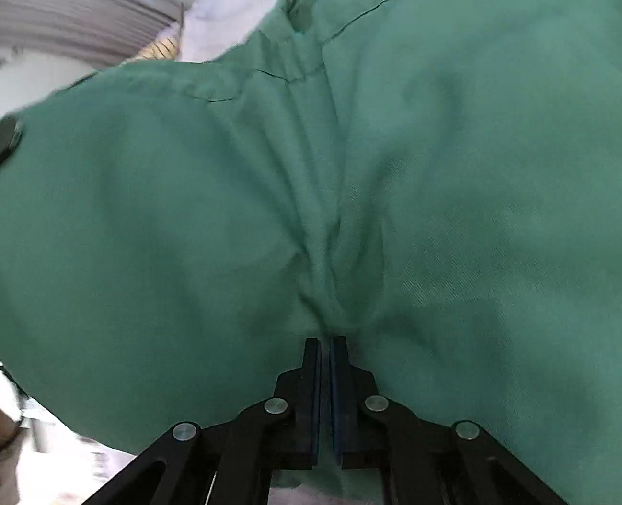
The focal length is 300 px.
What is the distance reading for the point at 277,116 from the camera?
0.478 ft

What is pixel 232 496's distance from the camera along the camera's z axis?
0.04m

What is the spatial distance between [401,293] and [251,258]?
0.206ft

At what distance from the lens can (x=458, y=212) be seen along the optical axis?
0.08m

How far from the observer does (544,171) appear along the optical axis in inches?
2.56

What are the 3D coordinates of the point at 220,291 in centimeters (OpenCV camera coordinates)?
(-3.8, 1.6, 12.1)

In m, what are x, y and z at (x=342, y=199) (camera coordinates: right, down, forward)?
(0.012, -0.021, 0.114)

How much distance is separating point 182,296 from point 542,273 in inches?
5.22

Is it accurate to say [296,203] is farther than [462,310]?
Yes

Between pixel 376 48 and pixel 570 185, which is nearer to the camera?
pixel 570 185

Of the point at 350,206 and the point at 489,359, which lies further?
the point at 350,206

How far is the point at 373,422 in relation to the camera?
0.07 metres

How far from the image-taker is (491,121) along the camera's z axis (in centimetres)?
7.6

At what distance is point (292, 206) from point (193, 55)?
455 mm

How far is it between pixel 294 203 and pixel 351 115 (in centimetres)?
4.6

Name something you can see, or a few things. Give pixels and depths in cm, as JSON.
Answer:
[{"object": "green trousers", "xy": [425, 162], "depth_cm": 9.2}]

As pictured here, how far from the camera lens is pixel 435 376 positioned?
3.16 inches

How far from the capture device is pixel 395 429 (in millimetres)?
62
